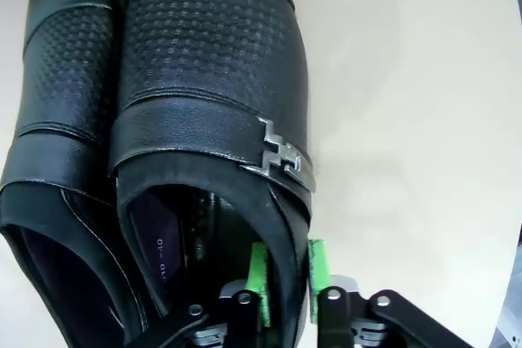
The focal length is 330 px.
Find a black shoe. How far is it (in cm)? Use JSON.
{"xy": [211, 166], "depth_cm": 10.7}
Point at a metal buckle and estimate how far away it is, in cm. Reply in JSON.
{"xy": [297, 168], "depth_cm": 12.5}
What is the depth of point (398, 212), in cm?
17.8
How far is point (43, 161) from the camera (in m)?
0.12
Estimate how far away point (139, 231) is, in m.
0.12
